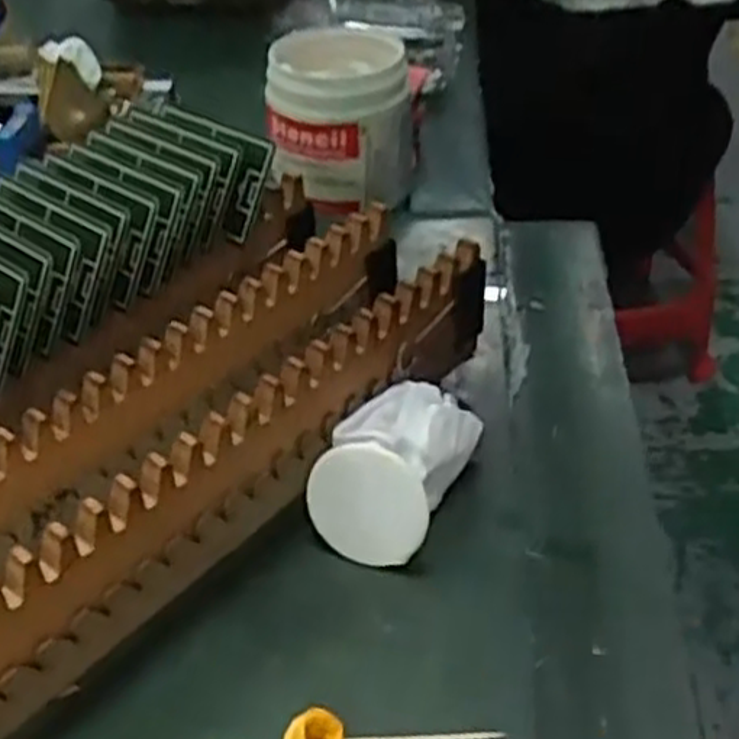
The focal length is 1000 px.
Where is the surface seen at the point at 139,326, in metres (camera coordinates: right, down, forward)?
(-0.104, -0.019, 0.452)

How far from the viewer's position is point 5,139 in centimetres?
54.6

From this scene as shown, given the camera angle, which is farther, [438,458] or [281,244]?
[281,244]

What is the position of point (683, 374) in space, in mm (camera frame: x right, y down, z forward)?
(510, 8, 1628)

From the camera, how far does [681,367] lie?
163.2 cm

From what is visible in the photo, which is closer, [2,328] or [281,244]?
[2,328]

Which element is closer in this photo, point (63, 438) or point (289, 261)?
point (63, 438)

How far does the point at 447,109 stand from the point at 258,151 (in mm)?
346

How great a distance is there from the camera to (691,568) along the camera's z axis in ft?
4.41

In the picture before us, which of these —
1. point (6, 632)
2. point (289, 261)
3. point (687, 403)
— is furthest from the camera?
point (687, 403)

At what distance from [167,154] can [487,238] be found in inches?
8.30

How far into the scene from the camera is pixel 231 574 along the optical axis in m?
0.41

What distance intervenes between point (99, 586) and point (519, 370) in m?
0.26

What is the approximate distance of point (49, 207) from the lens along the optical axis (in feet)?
1.42

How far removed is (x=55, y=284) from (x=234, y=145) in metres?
0.11

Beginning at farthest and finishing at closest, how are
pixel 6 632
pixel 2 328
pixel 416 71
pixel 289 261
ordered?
1. pixel 416 71
2. pixel 289 261
3. pixel 2 328
4. pixel 6 632

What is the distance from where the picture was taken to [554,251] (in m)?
0.61

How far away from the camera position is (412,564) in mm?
407

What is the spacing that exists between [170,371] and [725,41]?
186.3cm

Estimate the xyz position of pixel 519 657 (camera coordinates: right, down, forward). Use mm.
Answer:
(57, 110, 381)

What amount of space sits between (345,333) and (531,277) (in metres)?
0.21

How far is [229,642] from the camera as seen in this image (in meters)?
0.38

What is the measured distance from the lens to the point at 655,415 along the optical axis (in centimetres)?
156.0
